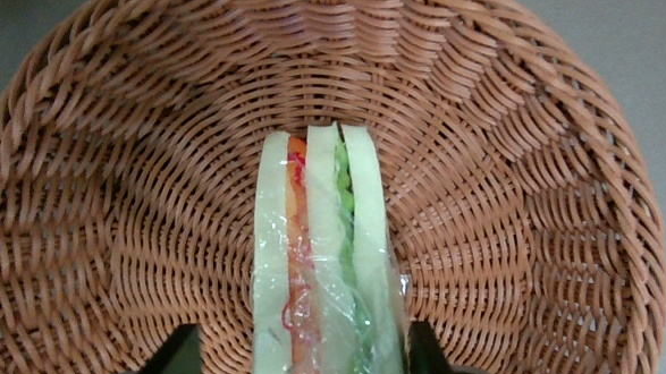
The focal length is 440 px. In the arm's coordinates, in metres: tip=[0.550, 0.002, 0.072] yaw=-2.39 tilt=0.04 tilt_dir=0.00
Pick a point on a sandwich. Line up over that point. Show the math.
Sandwich: at (323, 291)
Where the gripper would land: (333, 335)
Gap right in the picture: about -0.001 m
Gap up in the picture: about 0.024 m
Picture right, in the arm's axes = (cos(yaw), sin(yaw)) = (cos(-2.39), sin(-2.39)) = (-0.731, -0.683)
Picture up, in the arm's axes = (-sin(yaw), cos(yaw)) = (0.683, -0.731)
Move = gap right * picture right + gap up * picture up = -0.001 * (-0.731, -0.683) + 0.024 * (0.683, -0.731) = (0.017, -0.017) m
New position = tip + move = (0.550, 0.002) + (0.017, -0.017) = (0.567, -0.015) m
Length of the move = sqrt(0.017^2 + (-0.017)^2) = 0.024 m
Lined up before moving (within 0.02 m)? 0.024 >= 0.02, so no
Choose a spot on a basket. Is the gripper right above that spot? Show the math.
Basket: at (511, 144)
Where the gripper would land: (333, 335)
Gap right in the picture: about 0.076 m
Gap up in the picture: about 0.070 m
Picture right, in the arm's axes = (cos(yaw), sin(yaw)) = (cos(-2.39), sin(-2.39)) = (-0.731, -0.683)
Picture up, in the arm's axes = (-sin(yaw), cos(yaw)) = (0.683, -0.731)
Move = gap right * picture right + gap up * picture up = 0.076 * (-0.731, -0.683) + 0.070 * (0.683, -0.731) = (-0.008, -0.103) m
New position = tip + move = (0.550, 0.002) + (-0.008, -0.103) = (0.542, -0.101) m
Length of the move = sqrt((-0.008)^2 + (-0.103)^2) = 0.103 m
Lined up (within 0.02 m)? 0.103 >= 0.02, so no
